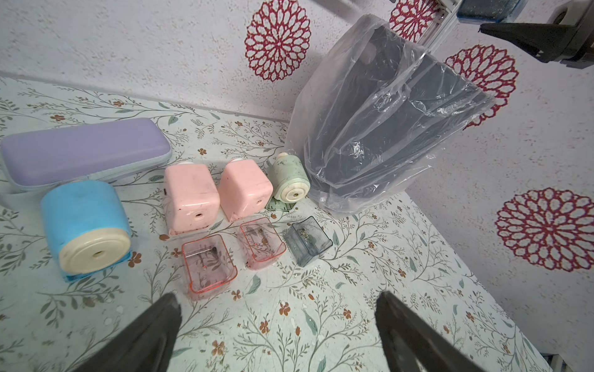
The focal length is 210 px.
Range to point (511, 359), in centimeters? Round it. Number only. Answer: 42
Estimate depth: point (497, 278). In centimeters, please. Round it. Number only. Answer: 59
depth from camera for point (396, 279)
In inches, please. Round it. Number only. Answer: 16
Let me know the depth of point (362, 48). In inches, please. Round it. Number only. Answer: 12
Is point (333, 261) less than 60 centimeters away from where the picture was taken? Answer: yep
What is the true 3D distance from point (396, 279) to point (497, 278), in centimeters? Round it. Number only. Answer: 39
